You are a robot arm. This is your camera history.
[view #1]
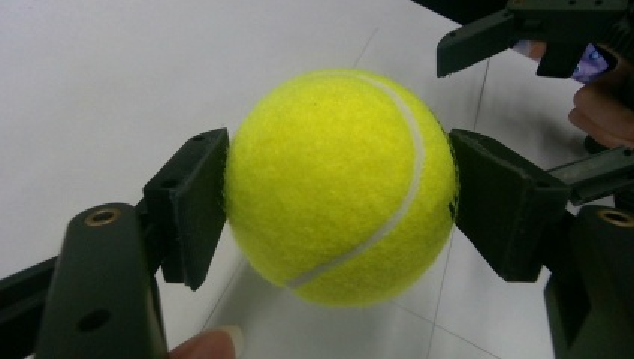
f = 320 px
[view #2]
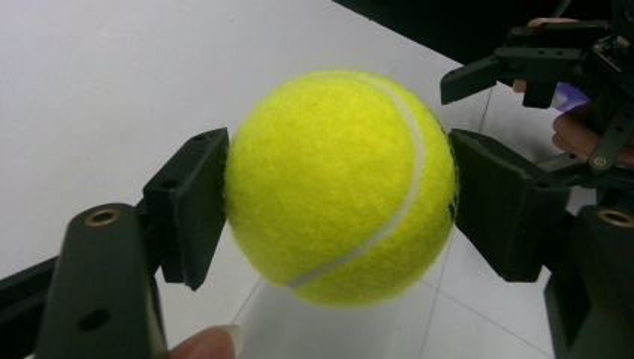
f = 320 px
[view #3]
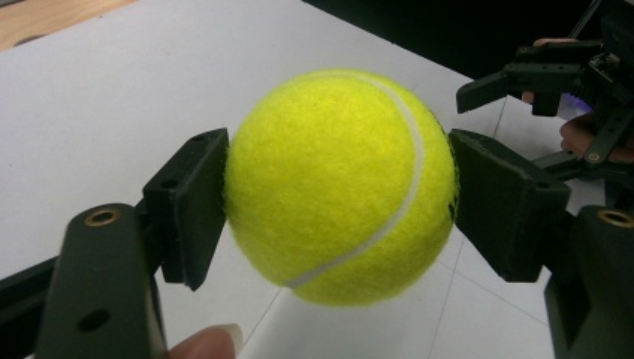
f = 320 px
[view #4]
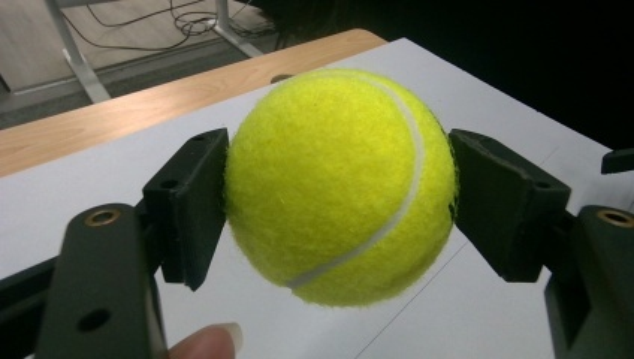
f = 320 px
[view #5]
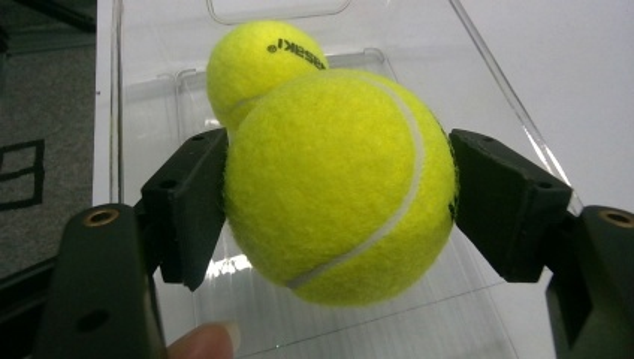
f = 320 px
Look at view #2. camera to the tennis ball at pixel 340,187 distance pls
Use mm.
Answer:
79 millimetres.
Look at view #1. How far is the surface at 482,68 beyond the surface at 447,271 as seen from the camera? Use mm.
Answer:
94 millimetres.
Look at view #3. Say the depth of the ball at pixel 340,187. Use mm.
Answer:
79 millimetres.
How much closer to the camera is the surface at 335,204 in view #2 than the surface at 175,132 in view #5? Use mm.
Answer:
126 millimetres.
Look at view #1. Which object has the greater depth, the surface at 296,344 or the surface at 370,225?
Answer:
The surface at 296,344.
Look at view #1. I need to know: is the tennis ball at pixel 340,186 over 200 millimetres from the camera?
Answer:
No.
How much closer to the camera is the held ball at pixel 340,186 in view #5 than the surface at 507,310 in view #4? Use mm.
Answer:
178 millimetres.
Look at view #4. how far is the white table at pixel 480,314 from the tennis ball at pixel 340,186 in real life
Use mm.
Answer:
236 millimetres.
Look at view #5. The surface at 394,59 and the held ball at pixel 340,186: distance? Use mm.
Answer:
197 millimetres.
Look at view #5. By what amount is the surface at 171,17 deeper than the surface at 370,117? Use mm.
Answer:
163 millimetres.
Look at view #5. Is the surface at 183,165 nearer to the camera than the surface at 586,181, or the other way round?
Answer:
The surface at 183,165.
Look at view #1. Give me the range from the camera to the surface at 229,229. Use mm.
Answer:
147 millimetres.
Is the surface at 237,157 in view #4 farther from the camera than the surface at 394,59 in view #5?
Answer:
No.
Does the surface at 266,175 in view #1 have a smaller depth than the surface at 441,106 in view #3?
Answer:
Yes.
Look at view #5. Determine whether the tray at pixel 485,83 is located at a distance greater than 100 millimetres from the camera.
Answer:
Yes.
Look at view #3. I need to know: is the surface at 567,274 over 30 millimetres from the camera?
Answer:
Yes.
